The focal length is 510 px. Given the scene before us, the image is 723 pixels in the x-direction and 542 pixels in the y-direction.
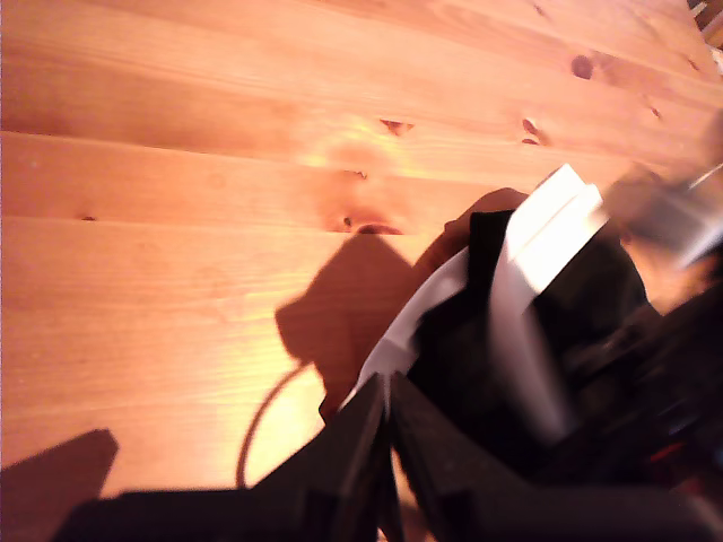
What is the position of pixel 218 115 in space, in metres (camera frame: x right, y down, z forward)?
(-0.098, -0.105, 0.324)

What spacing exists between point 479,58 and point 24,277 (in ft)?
1.319

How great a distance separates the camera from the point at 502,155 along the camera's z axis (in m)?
0.436

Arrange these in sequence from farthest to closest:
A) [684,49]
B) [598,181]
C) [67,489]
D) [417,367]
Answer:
[684,49]
[598,181]
[417,367]
[67,489]

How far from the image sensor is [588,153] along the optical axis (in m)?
0.495

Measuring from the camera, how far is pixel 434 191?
0.385 metres

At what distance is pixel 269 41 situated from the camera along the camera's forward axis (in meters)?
0.365

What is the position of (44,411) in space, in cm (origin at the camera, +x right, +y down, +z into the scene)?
(-14.6, 5.8, 22.7)

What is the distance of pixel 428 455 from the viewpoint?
0.289ft

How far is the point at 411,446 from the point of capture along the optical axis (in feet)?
0.308

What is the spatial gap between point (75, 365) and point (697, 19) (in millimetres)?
969

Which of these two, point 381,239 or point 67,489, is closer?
point 67,489

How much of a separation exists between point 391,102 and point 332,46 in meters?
0.060

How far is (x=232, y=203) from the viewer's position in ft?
1.003

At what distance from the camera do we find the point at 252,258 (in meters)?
0.299

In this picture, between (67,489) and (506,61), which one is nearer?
(67,489)

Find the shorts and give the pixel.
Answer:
(565, 328)

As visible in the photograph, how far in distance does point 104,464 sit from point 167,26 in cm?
26.6
